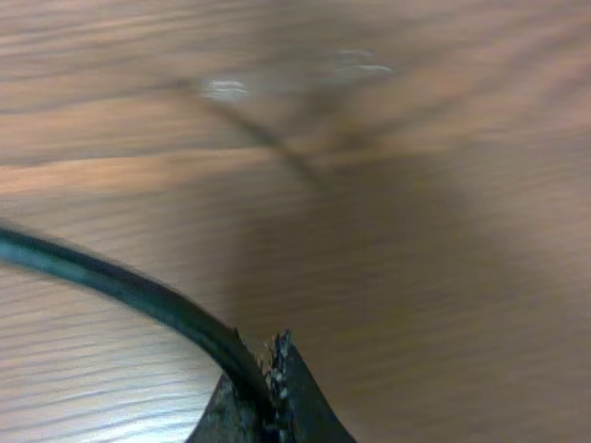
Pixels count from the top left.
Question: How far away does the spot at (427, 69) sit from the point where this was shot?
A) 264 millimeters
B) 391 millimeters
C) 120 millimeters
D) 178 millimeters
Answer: D) 178 millimeters

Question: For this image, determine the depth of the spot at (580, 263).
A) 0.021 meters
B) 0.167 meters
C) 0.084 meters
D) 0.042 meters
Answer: B) 0.167 meters

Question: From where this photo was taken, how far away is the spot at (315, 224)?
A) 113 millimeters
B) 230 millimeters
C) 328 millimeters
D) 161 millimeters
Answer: D) 161 millimeters

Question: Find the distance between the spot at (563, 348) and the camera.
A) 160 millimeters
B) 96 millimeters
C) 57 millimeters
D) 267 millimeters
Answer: A) 160 millimeters

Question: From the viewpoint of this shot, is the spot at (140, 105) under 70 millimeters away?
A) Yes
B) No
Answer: B) No

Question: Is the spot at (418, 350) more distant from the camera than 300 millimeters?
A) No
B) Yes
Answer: A) No

